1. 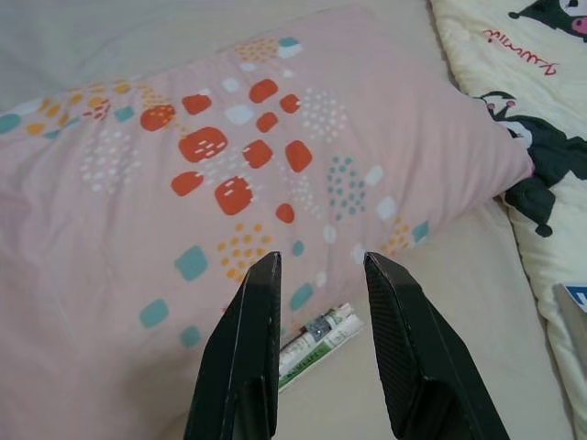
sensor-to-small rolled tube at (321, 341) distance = 39.0 cm
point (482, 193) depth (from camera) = 46.7 cm
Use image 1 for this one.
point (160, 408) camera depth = 30.5 cm
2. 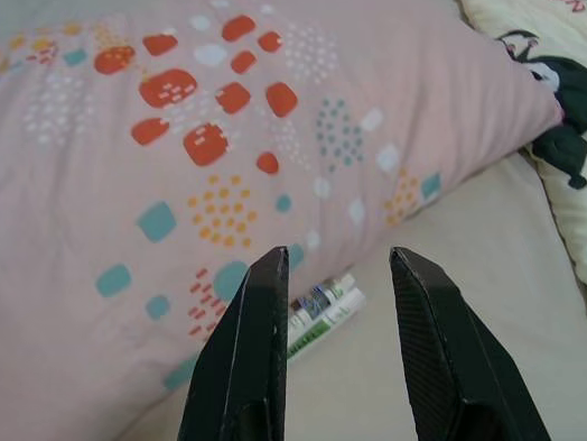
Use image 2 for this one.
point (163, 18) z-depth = 40.7 cm
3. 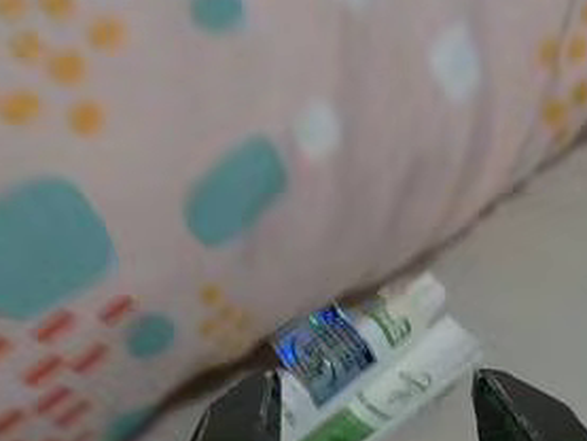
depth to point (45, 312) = 18.3 cm
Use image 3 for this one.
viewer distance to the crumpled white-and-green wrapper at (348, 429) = 24.2 cm
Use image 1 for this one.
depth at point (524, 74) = 64.0 cm
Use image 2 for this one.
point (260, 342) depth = 7.8 cm
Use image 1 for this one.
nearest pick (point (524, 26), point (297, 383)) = point (297, 383)
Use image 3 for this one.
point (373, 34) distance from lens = 22.6 cm
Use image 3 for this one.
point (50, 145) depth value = 18.6 cm
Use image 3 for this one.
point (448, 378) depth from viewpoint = 25.4 cm
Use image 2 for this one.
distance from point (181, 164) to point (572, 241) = 40.3 cm
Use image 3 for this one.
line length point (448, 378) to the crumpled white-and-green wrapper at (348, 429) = 3.5 cm
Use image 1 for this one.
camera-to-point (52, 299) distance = 28.9 cm
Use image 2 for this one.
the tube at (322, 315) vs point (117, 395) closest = point (117, 395)
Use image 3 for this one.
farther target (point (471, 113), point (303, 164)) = point (471, 113)
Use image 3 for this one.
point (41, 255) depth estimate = 18.2 cm
